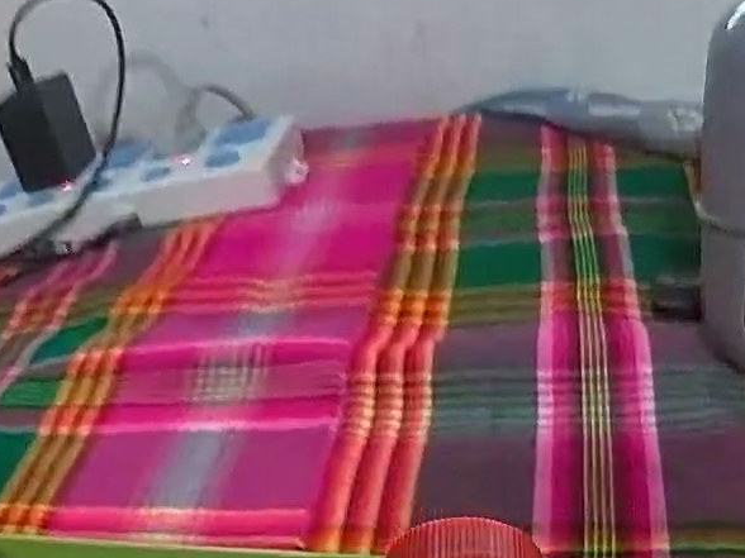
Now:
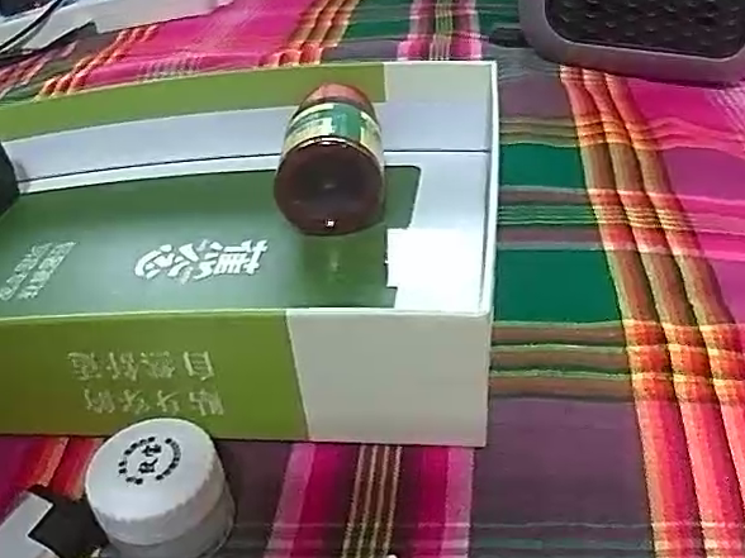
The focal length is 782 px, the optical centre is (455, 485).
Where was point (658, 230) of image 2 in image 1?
out of view
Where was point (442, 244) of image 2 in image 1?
out of view
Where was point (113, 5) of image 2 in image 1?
[157, 194]
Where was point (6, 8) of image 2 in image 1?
[31, 184]
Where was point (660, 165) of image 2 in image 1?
out of view
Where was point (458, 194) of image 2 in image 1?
out of view
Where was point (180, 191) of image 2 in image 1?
out of view
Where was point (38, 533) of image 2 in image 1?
out of view
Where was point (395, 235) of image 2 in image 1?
out of view
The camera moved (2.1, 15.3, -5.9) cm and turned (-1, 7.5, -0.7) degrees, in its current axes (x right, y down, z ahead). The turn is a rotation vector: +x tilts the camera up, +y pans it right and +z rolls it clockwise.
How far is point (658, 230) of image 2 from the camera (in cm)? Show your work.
Same point in image 1: out of view, so can't triangulate
Depth: about 22.0 cm
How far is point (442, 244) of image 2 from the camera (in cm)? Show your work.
Same point in image 1: out of view, so can't triangulate
Depth: about 21.1 cm
